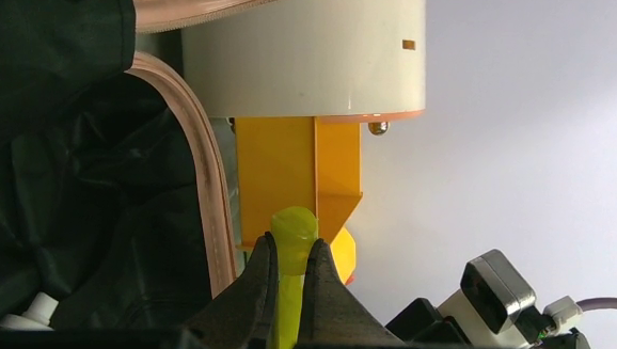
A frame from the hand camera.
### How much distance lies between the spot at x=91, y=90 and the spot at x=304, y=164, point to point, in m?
0.167m

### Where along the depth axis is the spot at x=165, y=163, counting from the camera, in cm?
34.4cm

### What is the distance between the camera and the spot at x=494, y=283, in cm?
28.2cm

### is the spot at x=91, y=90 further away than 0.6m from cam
no

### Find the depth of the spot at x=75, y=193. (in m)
0.325m

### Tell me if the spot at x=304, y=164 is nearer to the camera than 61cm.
yes

